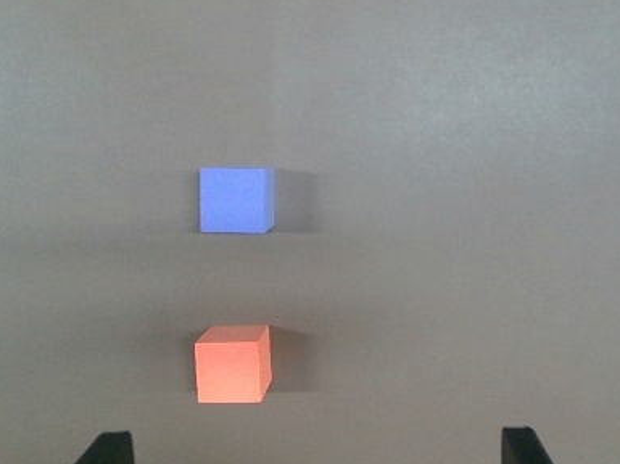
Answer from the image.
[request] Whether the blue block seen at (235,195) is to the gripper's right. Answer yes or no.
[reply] No.
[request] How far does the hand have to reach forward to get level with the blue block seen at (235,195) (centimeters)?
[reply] About 42.5cm, forward only.
